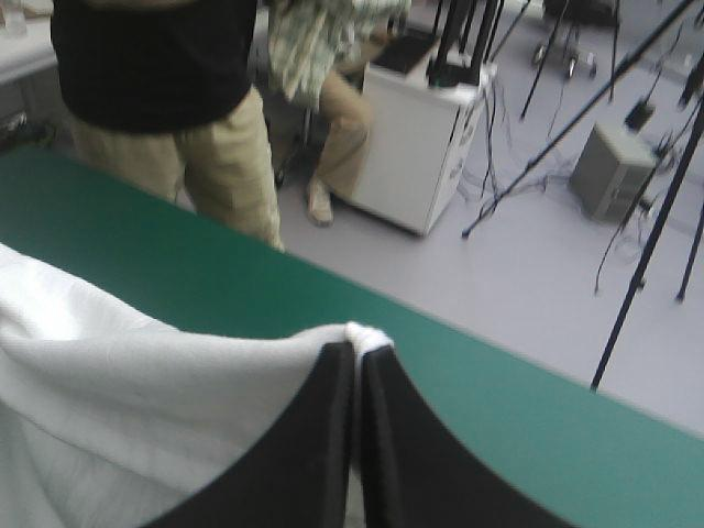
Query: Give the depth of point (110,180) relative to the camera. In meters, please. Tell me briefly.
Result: Its depth is about 0.9 m.
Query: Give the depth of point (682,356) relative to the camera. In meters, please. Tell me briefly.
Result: Its depth is about 1.9 m.
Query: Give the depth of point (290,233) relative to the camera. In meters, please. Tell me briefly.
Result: Its depth is about 2.1 m.
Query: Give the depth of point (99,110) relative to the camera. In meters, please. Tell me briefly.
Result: Its depth is about 0.9 m.
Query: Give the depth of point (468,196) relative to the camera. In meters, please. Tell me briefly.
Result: Its depth is about 2.5 m.
